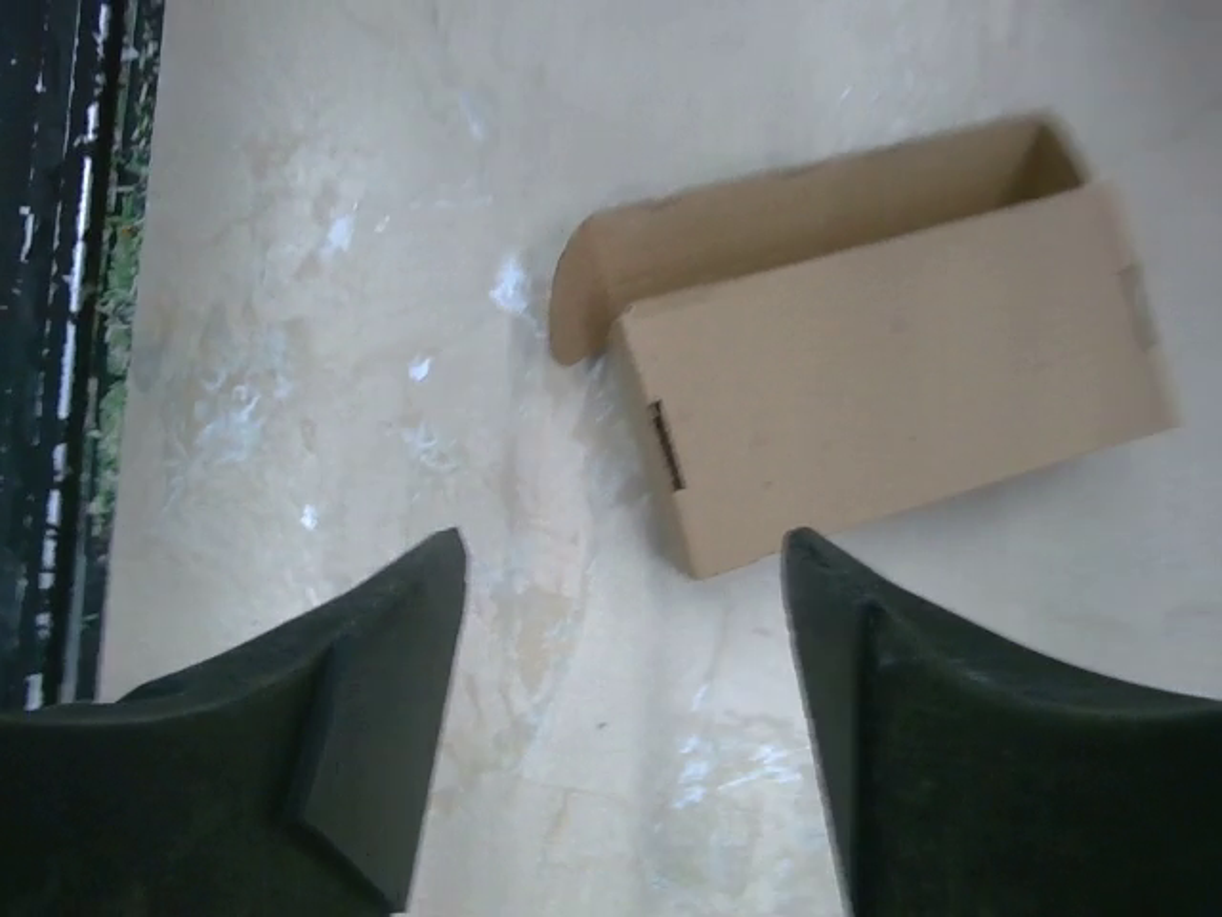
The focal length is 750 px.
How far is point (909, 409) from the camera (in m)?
0.25
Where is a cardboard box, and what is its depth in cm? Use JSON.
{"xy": [854, 339], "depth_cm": 24.9}
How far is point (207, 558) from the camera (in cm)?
28.1
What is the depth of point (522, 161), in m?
0.29
